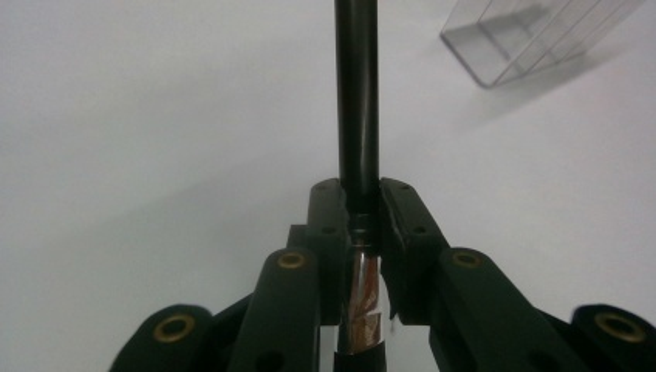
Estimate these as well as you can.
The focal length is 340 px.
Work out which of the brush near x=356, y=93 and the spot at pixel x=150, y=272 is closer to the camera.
The brush near x=356, y=93.

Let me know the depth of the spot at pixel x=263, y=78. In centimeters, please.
20.3 cm.

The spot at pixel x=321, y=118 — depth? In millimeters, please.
198 mm.

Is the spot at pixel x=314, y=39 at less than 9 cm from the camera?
No.

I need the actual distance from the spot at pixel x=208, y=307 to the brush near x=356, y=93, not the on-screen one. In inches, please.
4.5 in.

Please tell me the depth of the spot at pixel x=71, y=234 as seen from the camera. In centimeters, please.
14.6 cm.

